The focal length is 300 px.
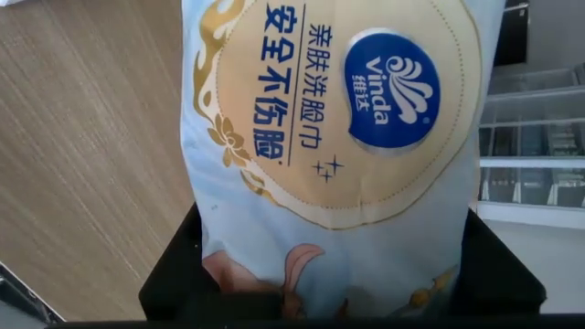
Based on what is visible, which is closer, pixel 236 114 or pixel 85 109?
pixel 236 114

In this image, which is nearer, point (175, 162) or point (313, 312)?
point (313, 312)

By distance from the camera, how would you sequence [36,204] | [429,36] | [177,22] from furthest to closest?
[177,22] > [36,204] > [429,36]

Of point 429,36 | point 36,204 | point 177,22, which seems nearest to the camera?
point 429,36

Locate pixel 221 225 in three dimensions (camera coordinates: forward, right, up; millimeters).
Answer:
(72, -17, -15)

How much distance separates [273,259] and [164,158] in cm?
30.6

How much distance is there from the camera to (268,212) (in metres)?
0.068

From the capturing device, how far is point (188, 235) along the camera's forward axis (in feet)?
0.283

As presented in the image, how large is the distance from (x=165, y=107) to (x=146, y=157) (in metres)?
0.060

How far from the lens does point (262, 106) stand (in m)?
0.065

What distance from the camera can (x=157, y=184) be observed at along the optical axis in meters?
0.334

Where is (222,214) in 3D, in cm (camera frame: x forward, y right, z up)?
(7.2, -1.6, -1.2)

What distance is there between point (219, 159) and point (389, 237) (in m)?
0.043

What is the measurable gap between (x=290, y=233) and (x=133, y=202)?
29.8 centimetres

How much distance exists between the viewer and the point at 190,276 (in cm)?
7.5

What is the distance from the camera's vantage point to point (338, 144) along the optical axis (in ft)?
0.213

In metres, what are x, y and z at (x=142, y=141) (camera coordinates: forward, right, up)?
(0.319, -0.160, 0.023)

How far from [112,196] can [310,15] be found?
0.305 m

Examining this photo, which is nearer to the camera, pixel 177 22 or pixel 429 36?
pixel 429 36

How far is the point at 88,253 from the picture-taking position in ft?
0.925

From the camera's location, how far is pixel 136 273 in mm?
319

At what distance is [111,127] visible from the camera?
0.294 m

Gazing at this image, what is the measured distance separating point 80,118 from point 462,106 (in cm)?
31.3
